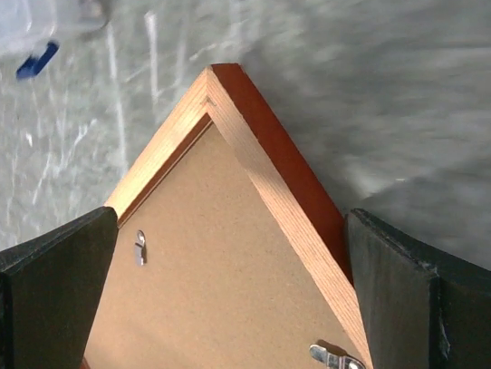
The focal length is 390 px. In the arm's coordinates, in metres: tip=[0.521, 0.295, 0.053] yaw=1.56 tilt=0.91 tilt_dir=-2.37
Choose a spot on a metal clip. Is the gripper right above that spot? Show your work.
Metal clip: pixel (341, 363)
Spot straight below the gripper: (258, 203)
Offset right in the image ≈ 0.036 m
Offset up in the image ≈ -0.067 m
Image right, in the arm's axes = (cos(yaw), sin(yaw)) = (cos(1.56), sin(1.56)) = (0.011, 1.000)
Image up, in the arm's axes = (-sin(yaw), cos(yaw)) = (-1.000, 0.011)
Move = offset right × image right + offset up × image up = 0.036 × (0.011, 1.000) + (-0.067) × (-1.000, 0.011) = (0.067, 0.035) m
Target = tip + move = (0.521, 0.295) + (0.067, 0.035) = (0.588, 0.330) m
Distance to move = √(0.067² + 0.035²) = 0.076 m
Lined up (within 0.02 m)? 0.076 ≥ 0.02, so no
